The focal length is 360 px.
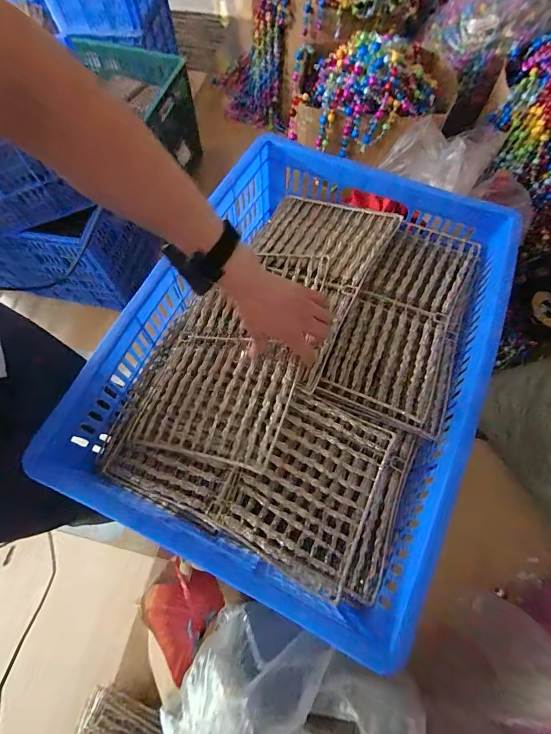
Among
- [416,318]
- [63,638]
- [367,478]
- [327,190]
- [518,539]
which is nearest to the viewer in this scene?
[367,478]

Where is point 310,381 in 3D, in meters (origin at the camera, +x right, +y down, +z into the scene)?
(0.050, 0.020, 0.509)

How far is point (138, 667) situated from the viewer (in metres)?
0.947

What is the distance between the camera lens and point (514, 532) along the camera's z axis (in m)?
1.140

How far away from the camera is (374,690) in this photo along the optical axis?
651mm

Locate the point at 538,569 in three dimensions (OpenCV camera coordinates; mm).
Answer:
(771, 595, 1057)

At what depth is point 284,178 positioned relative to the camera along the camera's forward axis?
0.687 meters

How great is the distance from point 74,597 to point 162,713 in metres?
0.543

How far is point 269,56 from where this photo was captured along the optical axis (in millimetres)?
1603

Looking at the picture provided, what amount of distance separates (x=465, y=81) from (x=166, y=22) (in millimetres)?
1428

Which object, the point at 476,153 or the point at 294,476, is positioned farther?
the point at 476,153

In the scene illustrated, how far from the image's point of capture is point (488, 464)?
4.187 ft

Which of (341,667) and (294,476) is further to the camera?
(341,667)

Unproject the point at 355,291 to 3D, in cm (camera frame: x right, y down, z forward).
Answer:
(12.3, -11.6, 55.7)

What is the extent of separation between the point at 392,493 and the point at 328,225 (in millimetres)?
452

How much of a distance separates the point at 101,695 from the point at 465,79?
2249mm

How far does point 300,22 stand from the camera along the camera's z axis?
142.4 centimetres

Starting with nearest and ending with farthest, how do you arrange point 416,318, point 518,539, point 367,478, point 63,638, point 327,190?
point 367,478 → point 416,318 → point 327,190 → point 63,638 → point 518,539

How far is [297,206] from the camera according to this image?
677mm

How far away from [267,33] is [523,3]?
93.6cm

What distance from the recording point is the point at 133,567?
1155 mm

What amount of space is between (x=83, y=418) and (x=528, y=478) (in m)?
1.322
